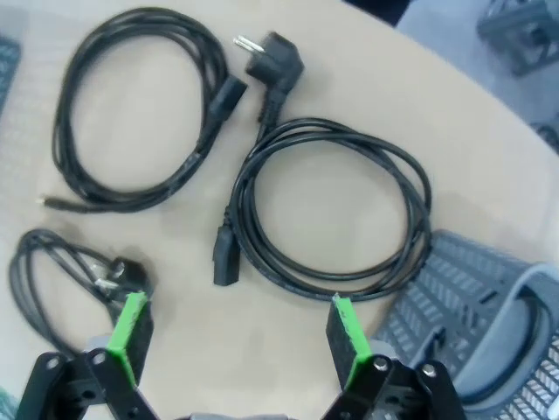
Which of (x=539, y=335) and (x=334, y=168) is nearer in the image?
(x=334, y=168)

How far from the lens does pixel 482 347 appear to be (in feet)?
0.469

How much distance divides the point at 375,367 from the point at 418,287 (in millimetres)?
177

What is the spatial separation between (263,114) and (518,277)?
0.200m

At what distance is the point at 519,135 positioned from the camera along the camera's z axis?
244mm

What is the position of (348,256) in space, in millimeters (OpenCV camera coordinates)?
(57, 32, 260)

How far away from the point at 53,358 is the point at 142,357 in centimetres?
3.8

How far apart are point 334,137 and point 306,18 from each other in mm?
103

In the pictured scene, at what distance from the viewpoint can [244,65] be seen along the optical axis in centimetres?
22.6

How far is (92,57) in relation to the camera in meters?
0.205

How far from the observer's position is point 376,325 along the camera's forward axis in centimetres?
27.5

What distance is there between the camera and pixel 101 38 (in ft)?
0.663

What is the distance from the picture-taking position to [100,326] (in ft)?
0.876

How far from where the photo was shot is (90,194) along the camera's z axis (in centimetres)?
23.1

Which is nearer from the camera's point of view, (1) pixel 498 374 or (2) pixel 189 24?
(2) pixel 189 24

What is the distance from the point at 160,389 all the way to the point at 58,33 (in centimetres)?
36.9

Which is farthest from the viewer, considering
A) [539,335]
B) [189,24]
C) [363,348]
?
[539,335]

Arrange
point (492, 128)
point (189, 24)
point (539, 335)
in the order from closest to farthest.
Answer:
point (189, 24) < point (492, 128) < point (539, 335)

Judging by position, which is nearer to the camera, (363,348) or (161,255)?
(363,348)

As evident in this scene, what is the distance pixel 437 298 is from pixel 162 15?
0.302 metres

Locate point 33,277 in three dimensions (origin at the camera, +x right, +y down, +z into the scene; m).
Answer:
(-0.256, 0.061, 0.255)

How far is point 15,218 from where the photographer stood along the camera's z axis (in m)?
0.241

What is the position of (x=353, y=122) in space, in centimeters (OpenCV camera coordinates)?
(5.7, -7.5, 23.8)
